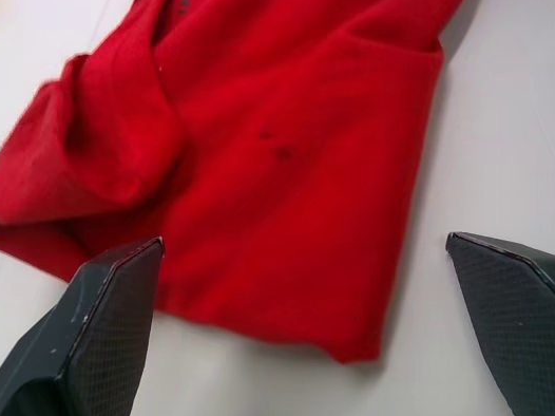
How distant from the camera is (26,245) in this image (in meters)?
0.144

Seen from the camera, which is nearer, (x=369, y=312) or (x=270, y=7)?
(x=369, y=312)

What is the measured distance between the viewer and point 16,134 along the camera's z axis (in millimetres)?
159

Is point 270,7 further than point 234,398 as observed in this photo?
Yes

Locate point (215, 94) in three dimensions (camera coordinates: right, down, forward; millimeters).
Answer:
(-23, -42, 154)

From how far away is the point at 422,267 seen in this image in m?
0.102

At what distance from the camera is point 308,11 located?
0.478 feet

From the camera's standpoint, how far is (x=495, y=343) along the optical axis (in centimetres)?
8.2

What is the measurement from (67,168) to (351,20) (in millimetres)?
99

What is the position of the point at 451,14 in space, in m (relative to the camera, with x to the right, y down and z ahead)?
(0.054, -0.060, 0.130)

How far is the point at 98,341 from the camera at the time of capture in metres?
0.063

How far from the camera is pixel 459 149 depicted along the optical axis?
112mm

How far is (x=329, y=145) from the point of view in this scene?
0.386 feet

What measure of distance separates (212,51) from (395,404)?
13.3cm

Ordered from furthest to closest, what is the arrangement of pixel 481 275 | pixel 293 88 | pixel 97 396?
pixel 293 88, pixel 481 275, pixel 97 396

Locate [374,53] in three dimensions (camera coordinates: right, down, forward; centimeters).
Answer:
(2.7, -4.3, 11.8)

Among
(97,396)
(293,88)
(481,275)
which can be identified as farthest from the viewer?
(293,88)

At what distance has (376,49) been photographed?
0.388 feet

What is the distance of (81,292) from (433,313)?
0.249ft

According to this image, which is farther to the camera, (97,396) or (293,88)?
(293,88)

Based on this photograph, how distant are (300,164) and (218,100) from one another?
0.163 ft

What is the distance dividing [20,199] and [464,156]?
0.445 feet
